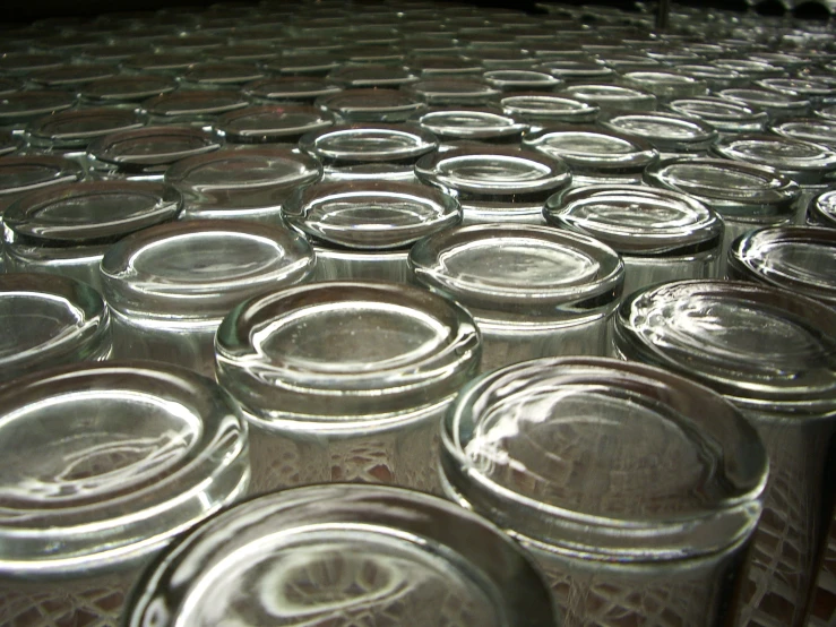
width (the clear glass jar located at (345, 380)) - 5.8 cm
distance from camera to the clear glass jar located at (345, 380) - 25.8 cm
